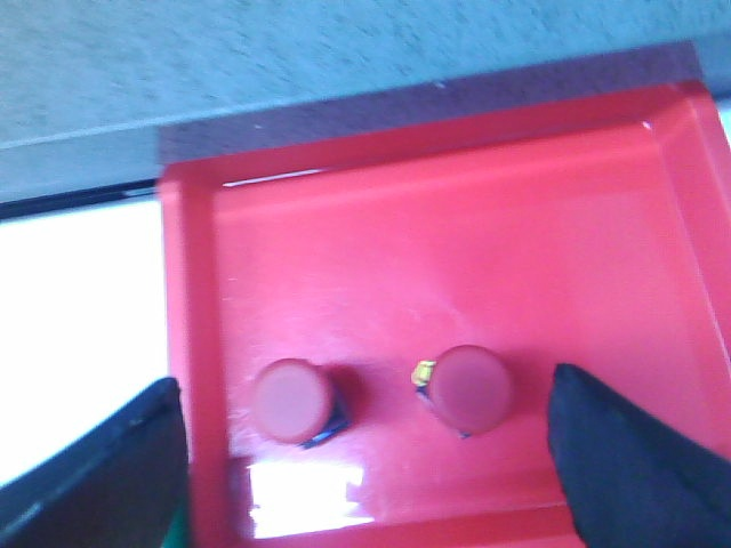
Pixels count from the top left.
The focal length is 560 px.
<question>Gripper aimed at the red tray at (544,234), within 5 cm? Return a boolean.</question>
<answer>False</answer>
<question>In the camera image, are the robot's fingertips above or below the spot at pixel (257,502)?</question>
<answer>Above</answer>
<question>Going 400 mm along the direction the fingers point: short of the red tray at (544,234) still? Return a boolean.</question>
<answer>False</answer>
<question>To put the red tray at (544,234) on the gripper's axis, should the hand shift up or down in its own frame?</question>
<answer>Down</answer>
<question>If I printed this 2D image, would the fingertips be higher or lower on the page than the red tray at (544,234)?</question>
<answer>Lower</answer>
